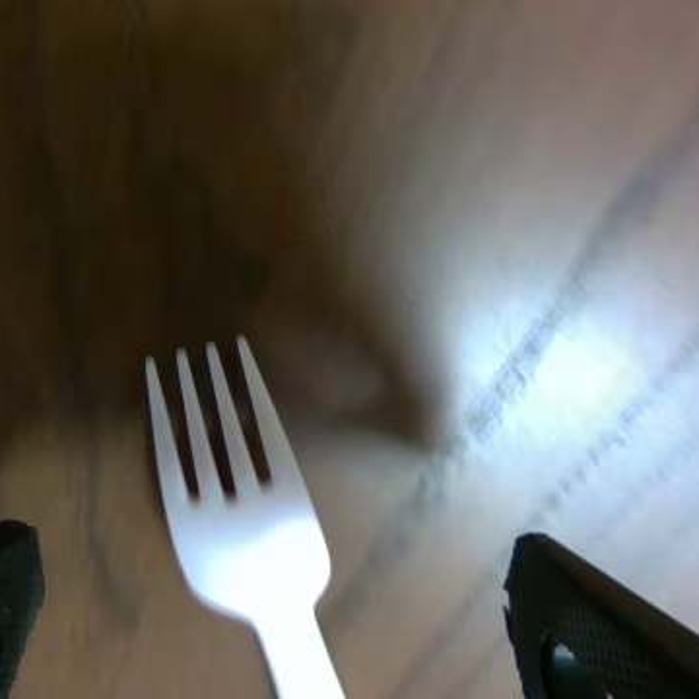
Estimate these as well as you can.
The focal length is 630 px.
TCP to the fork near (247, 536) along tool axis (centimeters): 2.0
